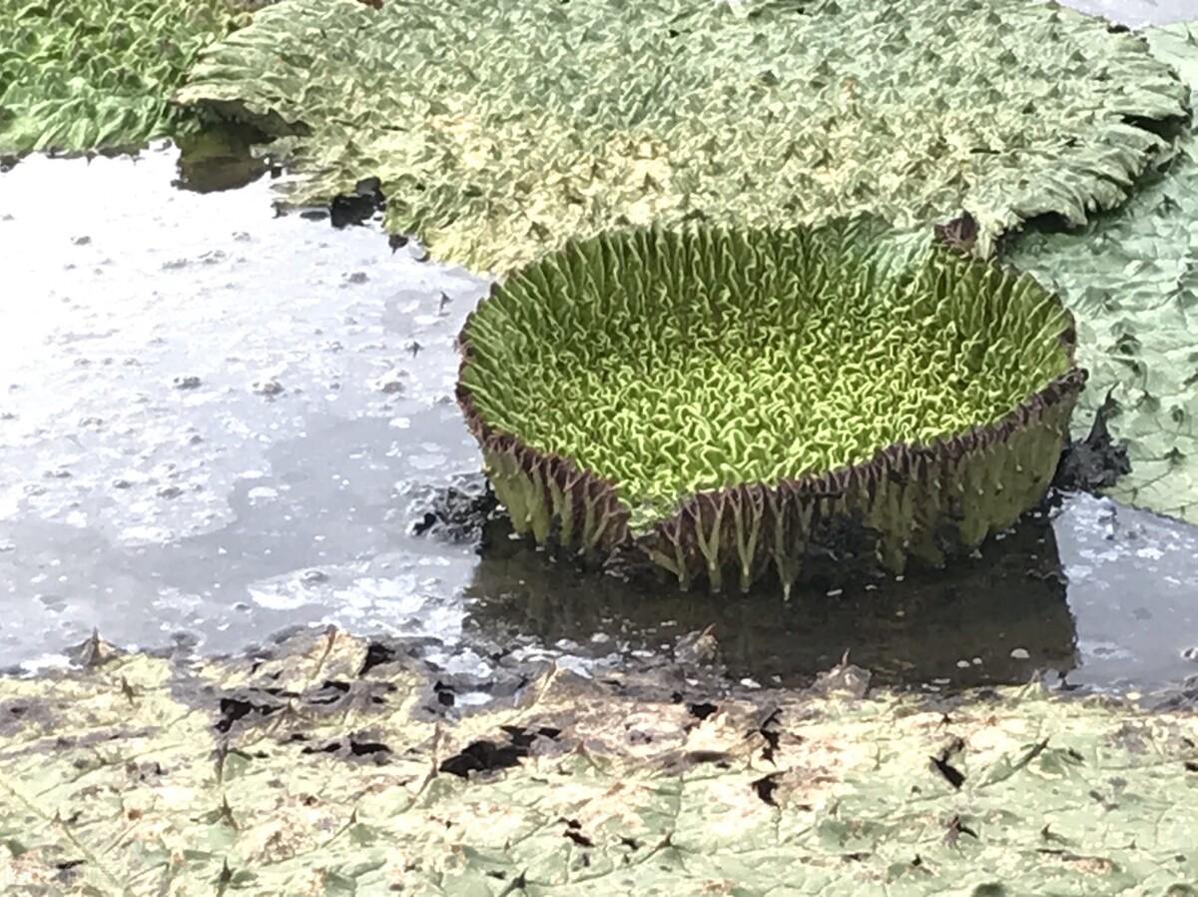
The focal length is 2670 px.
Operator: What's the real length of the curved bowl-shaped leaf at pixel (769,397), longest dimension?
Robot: 0.49 m
